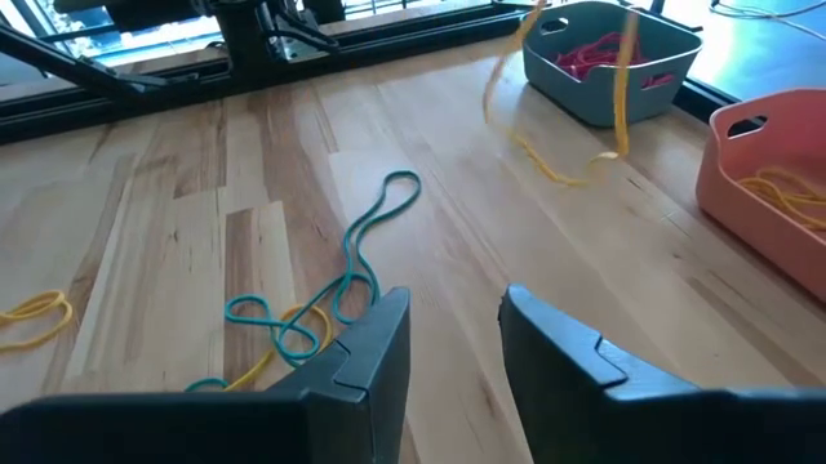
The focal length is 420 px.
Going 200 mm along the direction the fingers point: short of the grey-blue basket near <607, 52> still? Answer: yes
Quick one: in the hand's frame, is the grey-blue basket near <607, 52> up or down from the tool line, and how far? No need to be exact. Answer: up by 77 mm
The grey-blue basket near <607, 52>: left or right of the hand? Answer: right
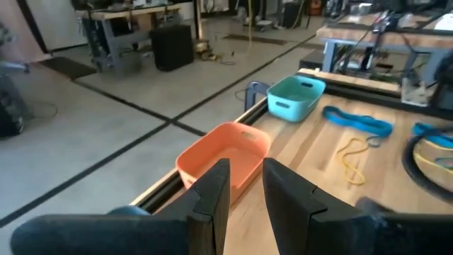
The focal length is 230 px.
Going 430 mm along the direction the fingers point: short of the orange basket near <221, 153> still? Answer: no
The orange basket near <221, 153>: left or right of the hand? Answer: left
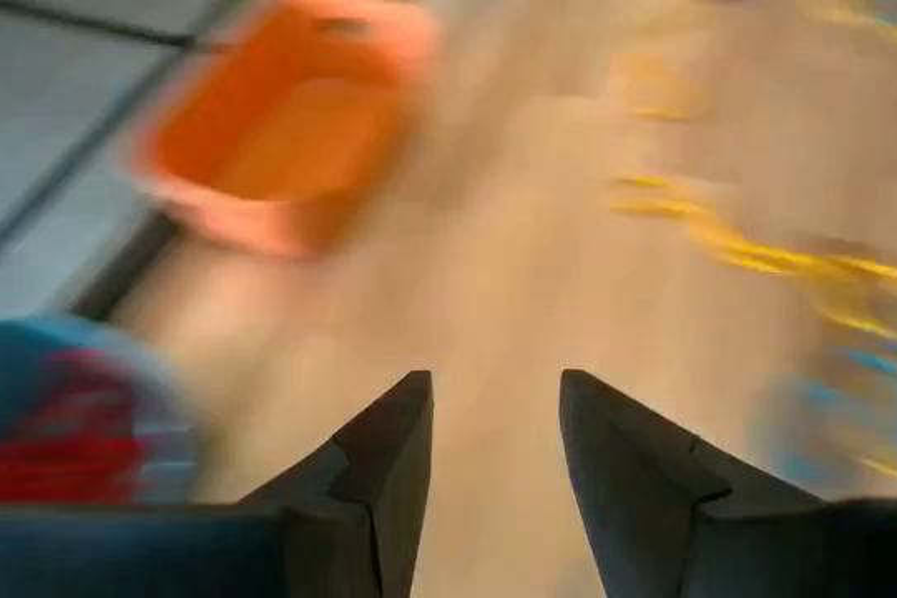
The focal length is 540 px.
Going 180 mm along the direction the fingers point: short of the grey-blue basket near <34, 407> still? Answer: no
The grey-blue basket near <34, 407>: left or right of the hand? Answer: left
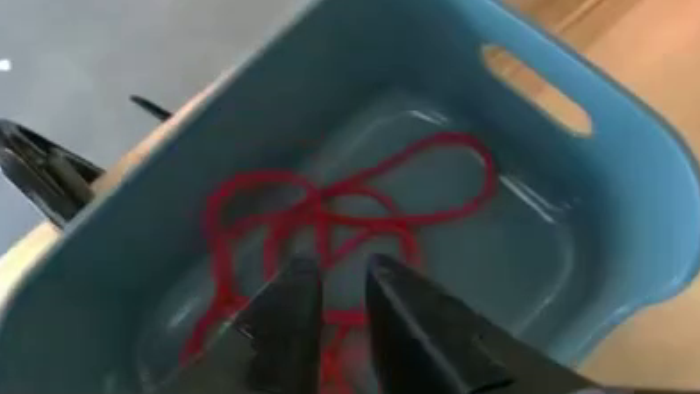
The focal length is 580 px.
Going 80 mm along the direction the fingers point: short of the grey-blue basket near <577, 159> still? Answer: no
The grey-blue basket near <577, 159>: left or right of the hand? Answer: right
